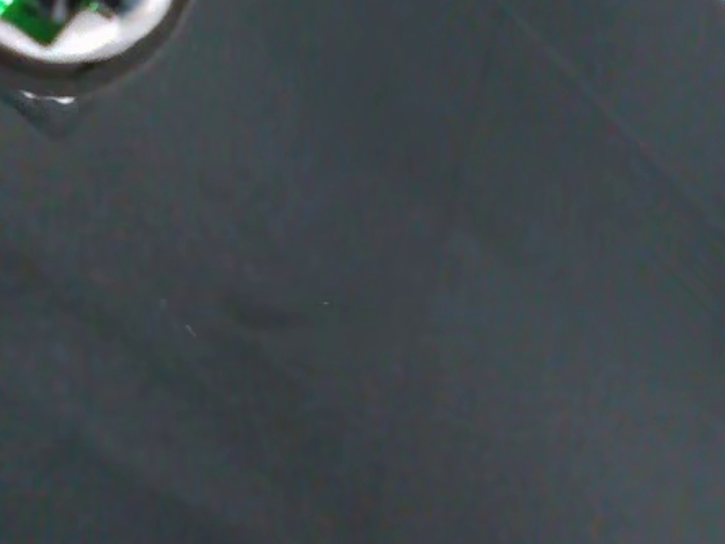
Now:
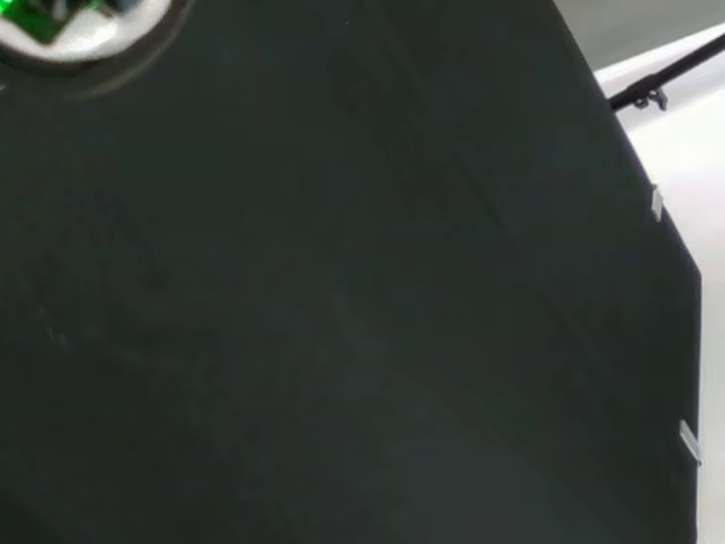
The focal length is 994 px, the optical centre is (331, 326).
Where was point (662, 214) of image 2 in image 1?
out of view
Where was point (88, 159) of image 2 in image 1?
[180, 146]
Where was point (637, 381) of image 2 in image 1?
out of view
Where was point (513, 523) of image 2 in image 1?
[704, 454]
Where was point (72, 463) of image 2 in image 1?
[218, 450]
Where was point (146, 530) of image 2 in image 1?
[306, 509]
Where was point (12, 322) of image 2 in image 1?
[132, 319]
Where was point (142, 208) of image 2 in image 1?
[244, 186]
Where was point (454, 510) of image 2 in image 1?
[635, 449]
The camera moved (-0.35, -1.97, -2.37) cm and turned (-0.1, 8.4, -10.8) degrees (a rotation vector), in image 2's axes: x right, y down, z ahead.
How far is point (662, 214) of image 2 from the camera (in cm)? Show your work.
In image 1: out of view, so can't triangulate
Depth by eye: about 103.0 cm
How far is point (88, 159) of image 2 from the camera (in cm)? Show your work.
In image 1: (180, 146)
Lens distortion: small
With the camera's turn undone = (180, 146) rotated by (0.1, -8.4, 10.8) degrees = (66, 99)
Parallax in y = 99 - 159 = -60 px
Pixels from centre = 99 - 326 = -227 px
Depth = (focal length * move down - pixels from centre * move ahead) / parallax = (994 * (-1.97) - (-227) * (-2.37)) / (-60) = (-1958.18 - 537.99) / (-60) = -2496.17 / (-60) = 41.6 cm
